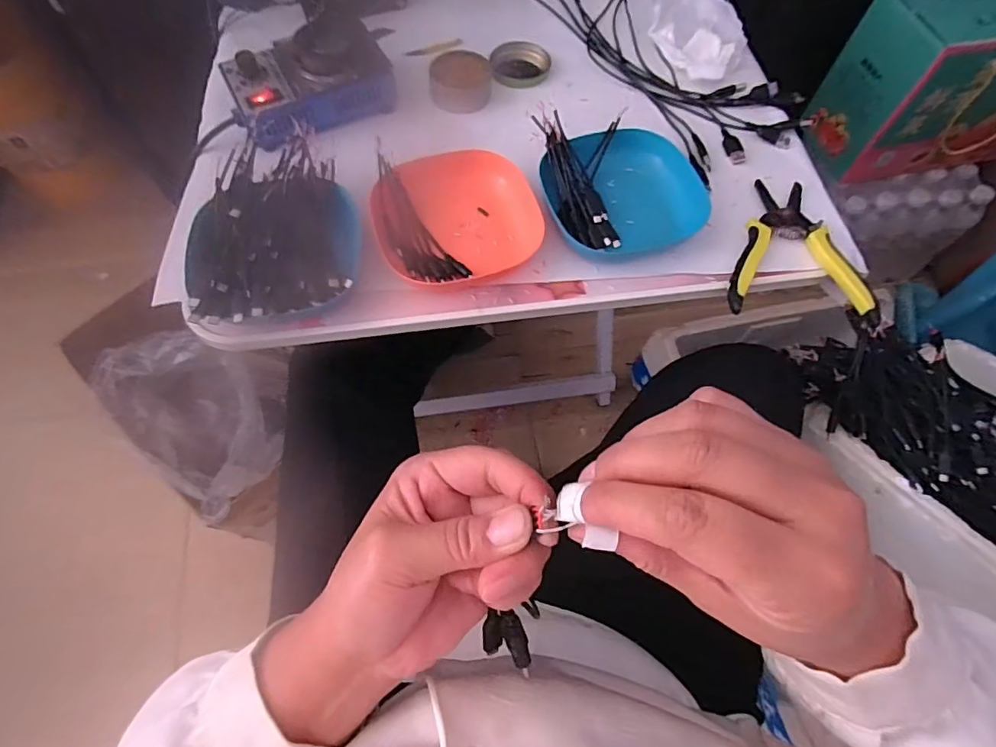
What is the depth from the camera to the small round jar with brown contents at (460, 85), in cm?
55.0
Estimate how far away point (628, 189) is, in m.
0.456
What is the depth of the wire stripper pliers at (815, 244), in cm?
45.6
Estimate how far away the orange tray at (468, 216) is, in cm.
44.8
